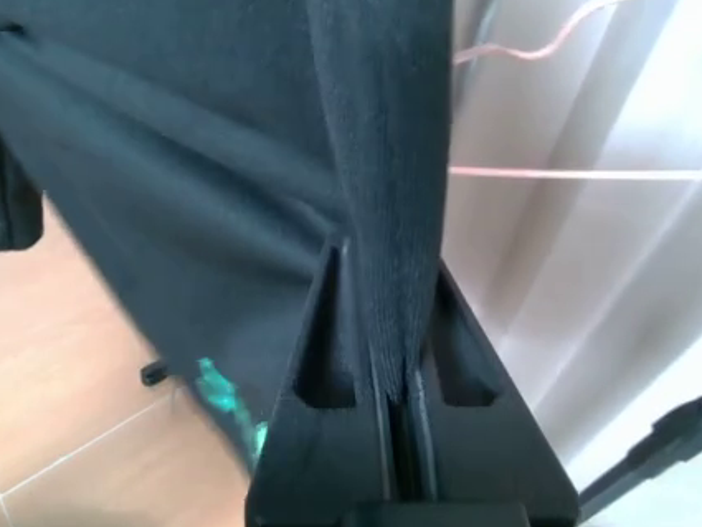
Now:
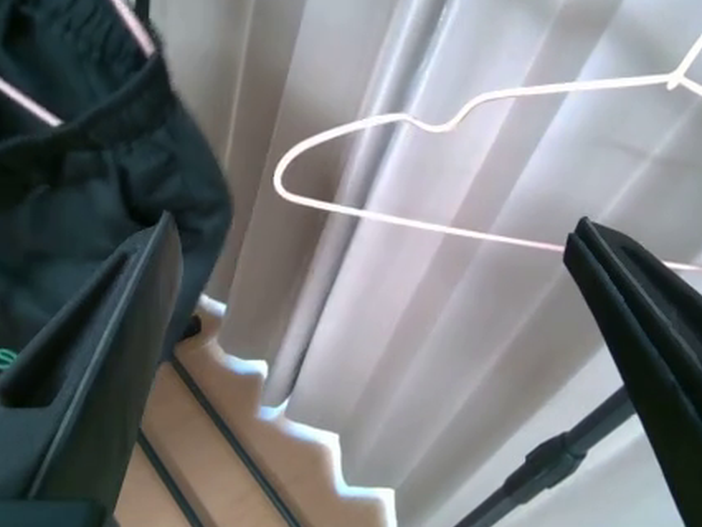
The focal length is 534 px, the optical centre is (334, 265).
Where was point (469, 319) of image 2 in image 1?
[569, 276]
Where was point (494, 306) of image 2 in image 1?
[597, 260]
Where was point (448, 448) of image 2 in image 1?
[551, 416]
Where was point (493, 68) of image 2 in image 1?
out of view
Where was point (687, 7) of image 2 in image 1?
out of view
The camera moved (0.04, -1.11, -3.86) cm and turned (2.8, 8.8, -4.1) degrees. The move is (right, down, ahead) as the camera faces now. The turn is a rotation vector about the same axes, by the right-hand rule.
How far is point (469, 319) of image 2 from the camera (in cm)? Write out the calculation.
In image 1: (569, 276)
Lens distortion: small
Without the rotation = (569, 276) rotated by (-2.8, -8.8, 4.1) degrees = (475, 314)
Shift in x = 475 - 469 = 6 px, too small to triangulate
Depth ≈ 83.2 cm
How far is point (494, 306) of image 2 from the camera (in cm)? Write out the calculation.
In image 1: (597, 260)
Lens distortion: small
Without the rotation = (597, 260) rotated by (-2.8, -8.8, 4.1) degrees = (501, 301)
Shift in x = 501 - 494 = 7 px, too small to triangulate
Depth ≈ 80.1 cm
